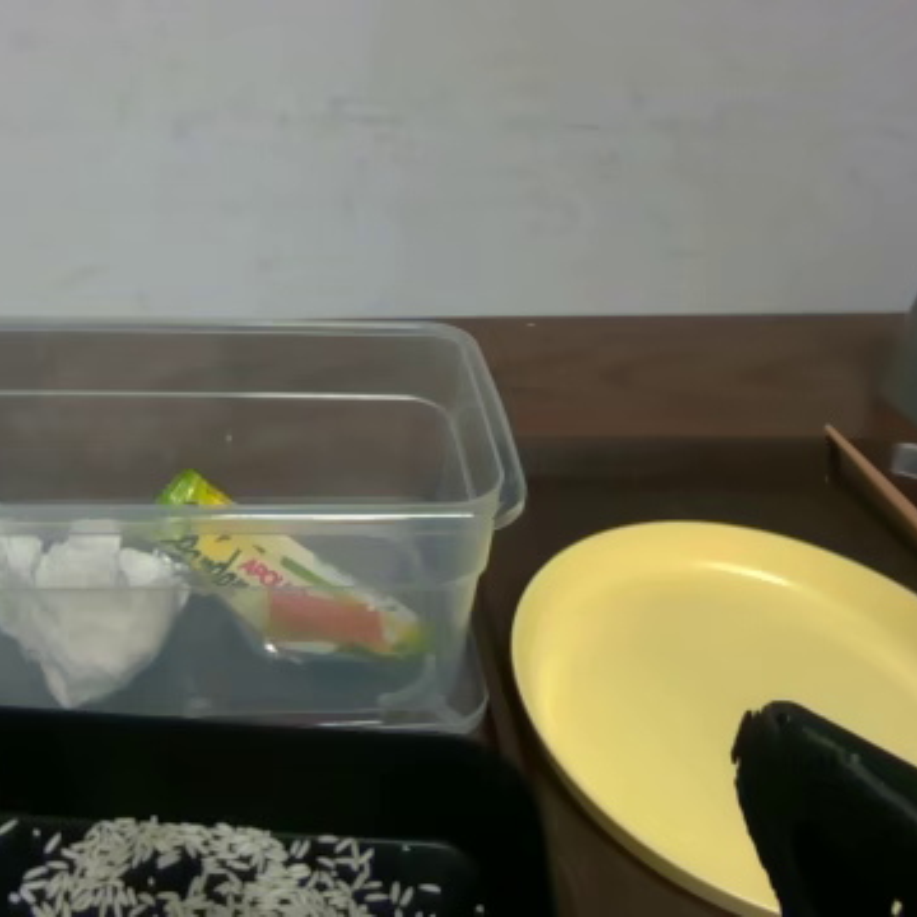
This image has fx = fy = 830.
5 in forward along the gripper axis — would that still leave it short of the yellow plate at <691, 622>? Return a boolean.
true

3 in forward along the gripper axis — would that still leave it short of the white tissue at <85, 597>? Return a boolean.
true

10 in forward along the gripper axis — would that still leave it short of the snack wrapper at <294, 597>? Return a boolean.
false

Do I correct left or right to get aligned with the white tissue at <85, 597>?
The answer is left.

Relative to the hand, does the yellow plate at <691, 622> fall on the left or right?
Right.

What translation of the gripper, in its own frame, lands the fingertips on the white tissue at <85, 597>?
In the gripper frame, the offset from the fingertips to the white tissue at <85, 597> is 3.3 in to the left, 3.1 in down and 5.6 in forward.

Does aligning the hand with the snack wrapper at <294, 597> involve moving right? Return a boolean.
false

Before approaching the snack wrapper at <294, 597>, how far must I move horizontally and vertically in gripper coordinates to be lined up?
Go 0.8 in to the left and 3.2 in down.

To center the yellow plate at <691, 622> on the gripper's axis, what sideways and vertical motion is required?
To line the gripper up with the yellow plate at <691, 622> in its own frame, it should move 5.5 in to the right and 5.5 in down.

